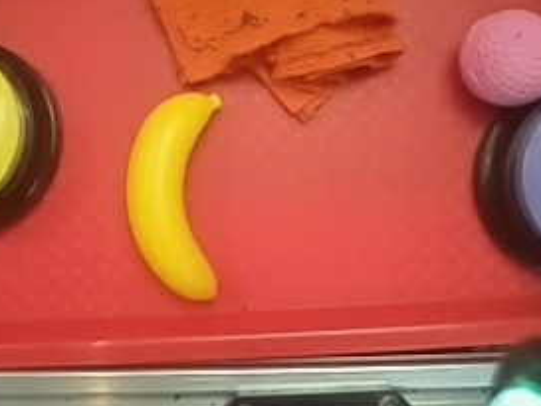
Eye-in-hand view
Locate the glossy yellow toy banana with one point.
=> column 171, row 195
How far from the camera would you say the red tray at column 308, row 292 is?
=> Measured from the camera, the red tray at column 308, row 292 is 11.2 inches away.
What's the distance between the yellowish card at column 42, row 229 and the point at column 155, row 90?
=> The camera can't see the yellowish card from here.
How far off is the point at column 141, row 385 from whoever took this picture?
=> Along the camera's viewing axis, the point at column 141, row 385 is 10.6 inches out.
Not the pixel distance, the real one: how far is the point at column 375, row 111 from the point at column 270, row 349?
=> Taking depth into account, the point at column 375, row 111 and the point at column 270, row 349 are 4.4 inches apart.
